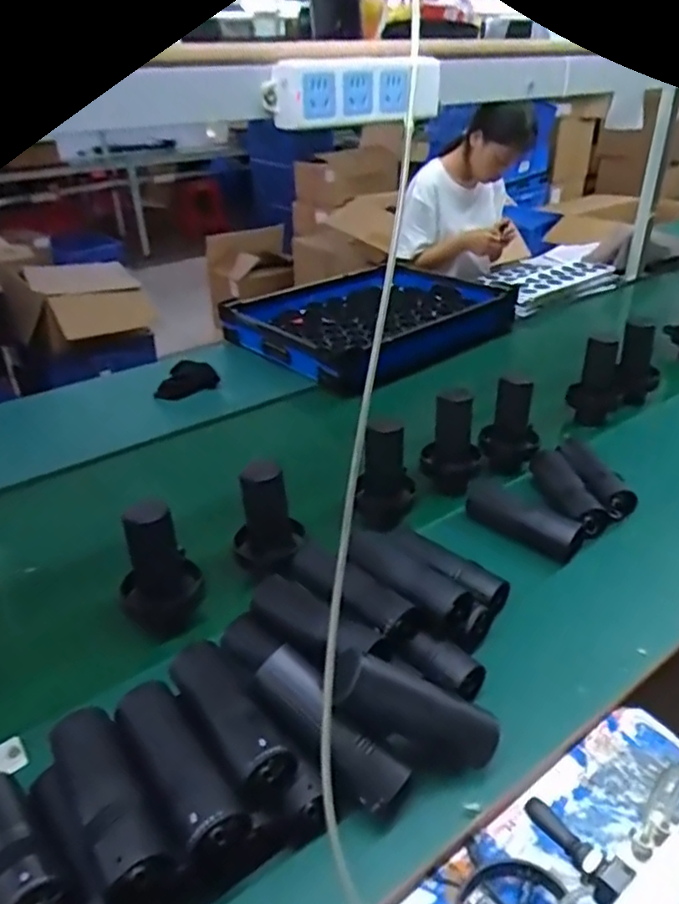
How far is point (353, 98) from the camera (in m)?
0.57
